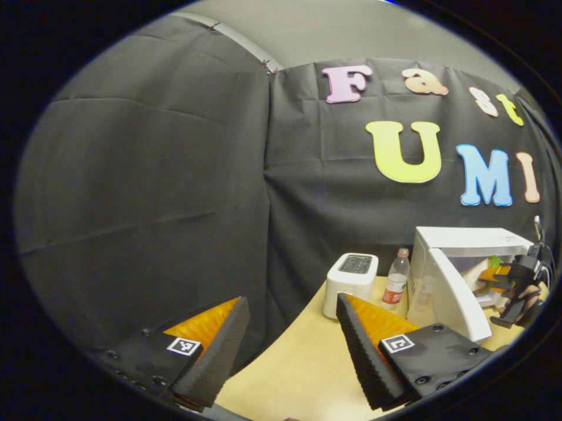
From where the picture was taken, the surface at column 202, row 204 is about 60.9 centimetres away.
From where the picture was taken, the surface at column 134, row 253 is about 39.1 centimetres away.
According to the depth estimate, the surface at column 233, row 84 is 69.4 centimetres from the camera.
